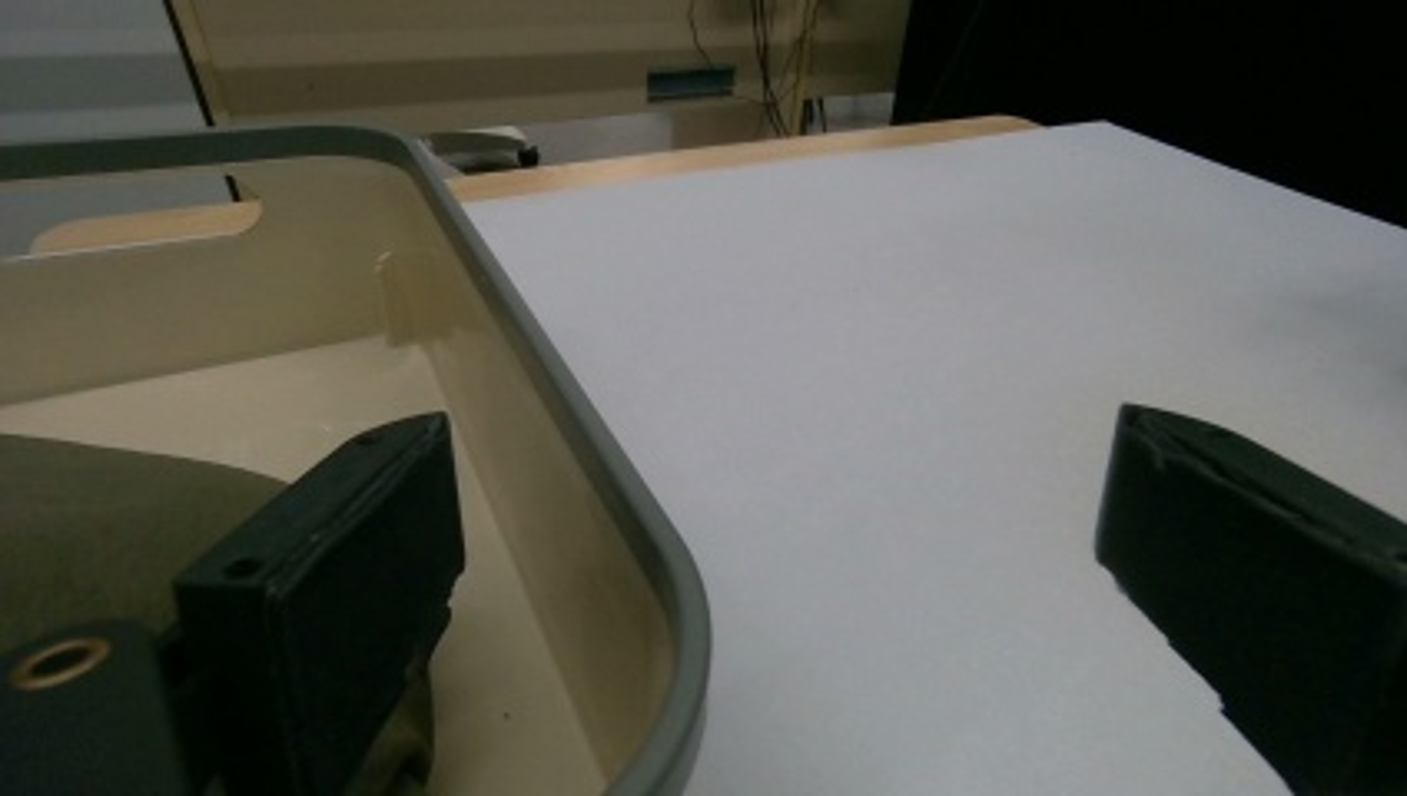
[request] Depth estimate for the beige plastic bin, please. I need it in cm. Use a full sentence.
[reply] The range from the camera to the beige plastic bin is 28.7 cm.
